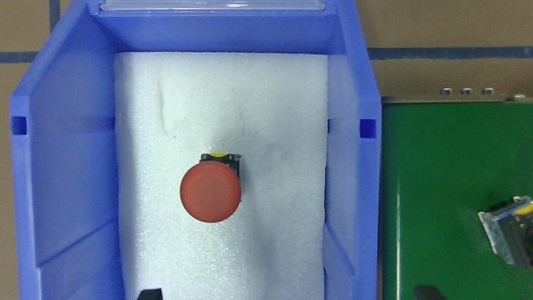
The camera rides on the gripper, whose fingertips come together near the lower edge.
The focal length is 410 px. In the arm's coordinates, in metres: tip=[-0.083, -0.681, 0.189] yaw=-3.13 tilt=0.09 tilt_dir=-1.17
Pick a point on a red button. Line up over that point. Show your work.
Red button: pixel (210, 187)
Spot straight below the gripper: (278, 216)
Offset right in the picture ~ -0.042 m
Offset up in the picture ~ 0.033 m
Picture right, in the arm's axes = (cos(yaw), sin(yaw)) = (cos(-3.13), sin(-3.13)) = (-1.000, -0.012)
Picture up, in the arm's axes = (-sin(yaw), cos(yaw)) = (0.012, -1.000)
Move = offset right * picture right + offset up * picture up = -0.042 * (-1.000, -0.012) + 0.033 * (0.012, -1.000) = (0.042, -0.032) m
Target = tip + move = (-0.083, -0.681) + (0.042, -0.032) = (-0.041, -0.713) m
Length of the move = sqrt(0.042**2 + (-0.032)**2) = 0.053 m
Lined up already (within 0.02 m)? 0.053 >= 0.02, so no
